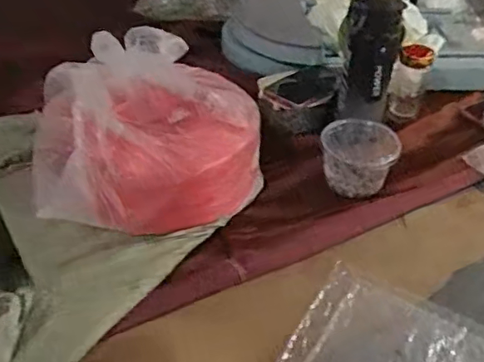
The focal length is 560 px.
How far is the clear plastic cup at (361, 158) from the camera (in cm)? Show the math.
Edges: (321, 149), (402, 149)
Physical span ≈ 12.3 cm
Span in the image = 402 - 321 = 81 px
Distance from the camera = focal length · physical span / span in the image = 560 · 12.3 / 81 = 85.0 cm
